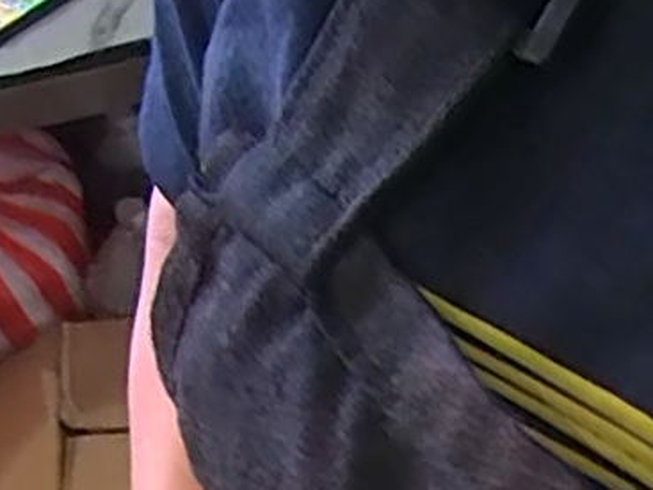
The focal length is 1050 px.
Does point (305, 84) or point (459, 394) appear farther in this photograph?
point (305, 84)

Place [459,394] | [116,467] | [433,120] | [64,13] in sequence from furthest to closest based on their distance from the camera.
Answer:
[116,467] → [64,13] → [433,120] → [459,394]

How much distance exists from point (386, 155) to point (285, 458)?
5.2 centimetres

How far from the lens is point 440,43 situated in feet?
0.55

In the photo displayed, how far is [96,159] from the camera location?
1.50m

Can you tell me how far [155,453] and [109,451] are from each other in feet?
2.59

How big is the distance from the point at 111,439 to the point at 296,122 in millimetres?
993

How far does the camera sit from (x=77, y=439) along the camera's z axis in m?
1.11

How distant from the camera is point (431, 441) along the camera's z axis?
15.3cm

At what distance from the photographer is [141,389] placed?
0.36 m

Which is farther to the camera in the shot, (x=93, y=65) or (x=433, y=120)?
(x=93, y=65)

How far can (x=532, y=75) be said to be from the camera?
0.548 ft

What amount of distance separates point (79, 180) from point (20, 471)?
0.50 meters

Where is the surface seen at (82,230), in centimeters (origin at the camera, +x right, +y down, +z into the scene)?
(-33.0, -1.9, 140.9)

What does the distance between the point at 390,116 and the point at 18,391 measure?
1121 mm

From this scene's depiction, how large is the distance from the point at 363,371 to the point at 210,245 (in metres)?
0.04

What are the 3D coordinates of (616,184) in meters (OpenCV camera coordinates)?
(0.043, -0.009, 0.162)

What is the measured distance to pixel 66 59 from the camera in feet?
3.04

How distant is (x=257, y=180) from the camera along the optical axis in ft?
0.59

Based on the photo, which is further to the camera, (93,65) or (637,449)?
(93,65)

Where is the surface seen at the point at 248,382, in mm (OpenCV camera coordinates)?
(-14, 24, 184)

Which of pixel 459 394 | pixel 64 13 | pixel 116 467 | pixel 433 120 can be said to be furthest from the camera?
pixel 116 467

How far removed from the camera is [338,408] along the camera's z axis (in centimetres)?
16.4
